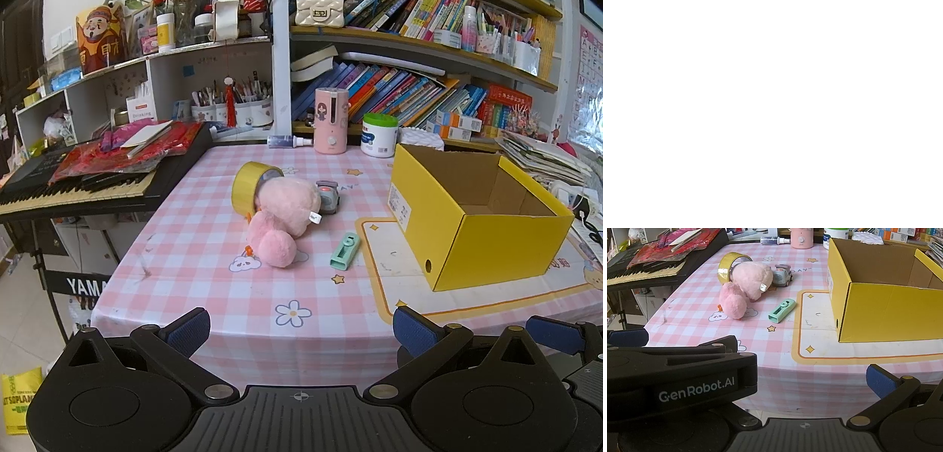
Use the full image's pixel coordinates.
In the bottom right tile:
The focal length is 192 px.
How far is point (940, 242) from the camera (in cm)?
57.8
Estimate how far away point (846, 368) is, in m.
0.29
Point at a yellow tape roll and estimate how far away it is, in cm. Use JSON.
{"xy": [727, 267], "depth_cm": 40.3}
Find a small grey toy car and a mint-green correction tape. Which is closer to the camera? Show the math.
Small grey toy car: pixel (782, 276), depth ≈ 45.5 cm
Mint-green correction tape: pixel (782, 310), depth ≈ 37.8 cm
Depths: 37.8 < 45.5
Closer: mint-green correction tape
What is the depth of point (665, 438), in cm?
3.8
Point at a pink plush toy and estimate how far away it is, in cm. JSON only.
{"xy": [749, 286], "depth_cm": 39.5}
